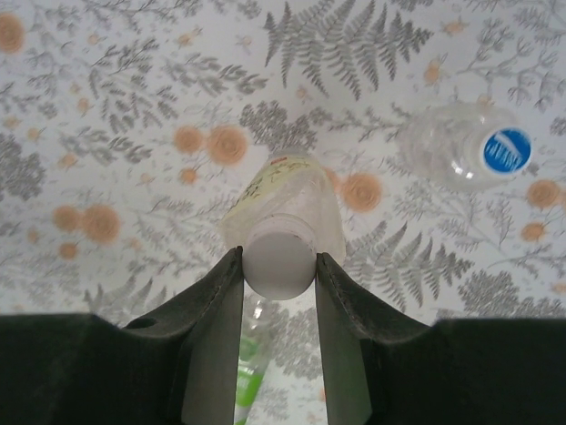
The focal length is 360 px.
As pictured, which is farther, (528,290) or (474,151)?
(528,290)

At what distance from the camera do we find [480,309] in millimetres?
377

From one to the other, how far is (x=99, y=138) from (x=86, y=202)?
7.4 centimetres

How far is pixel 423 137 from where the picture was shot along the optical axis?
334 mm

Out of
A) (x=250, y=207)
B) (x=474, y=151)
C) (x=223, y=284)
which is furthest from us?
(x=474, y=151)

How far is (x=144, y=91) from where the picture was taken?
0.37 m

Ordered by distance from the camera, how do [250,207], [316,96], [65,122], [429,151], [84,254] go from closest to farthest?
1. [250,207]
2. [429,151]
3. [316,96]
4. [65,122]
5. [84,254]

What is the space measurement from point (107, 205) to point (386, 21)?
346 millimetres

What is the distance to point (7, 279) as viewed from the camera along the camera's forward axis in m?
0.43

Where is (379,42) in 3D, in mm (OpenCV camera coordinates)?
(92, -162, 337)

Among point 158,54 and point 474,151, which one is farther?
point 158,54

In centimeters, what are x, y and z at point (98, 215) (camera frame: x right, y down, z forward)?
(-20.8, 0.3, 40.4)

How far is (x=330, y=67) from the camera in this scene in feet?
1.14

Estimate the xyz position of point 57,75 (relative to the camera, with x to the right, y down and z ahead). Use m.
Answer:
(-0.239, -0.146, 0.378)

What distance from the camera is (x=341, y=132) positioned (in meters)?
0.36

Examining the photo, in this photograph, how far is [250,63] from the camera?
0.35 metres

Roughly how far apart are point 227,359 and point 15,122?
1.404 ft

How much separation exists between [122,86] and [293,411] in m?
0.41

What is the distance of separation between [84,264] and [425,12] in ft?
1.48

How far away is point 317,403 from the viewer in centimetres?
42.0

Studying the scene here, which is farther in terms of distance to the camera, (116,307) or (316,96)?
(116,307)

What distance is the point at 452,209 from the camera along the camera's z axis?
1.180 ft

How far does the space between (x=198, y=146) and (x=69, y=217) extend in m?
0.18
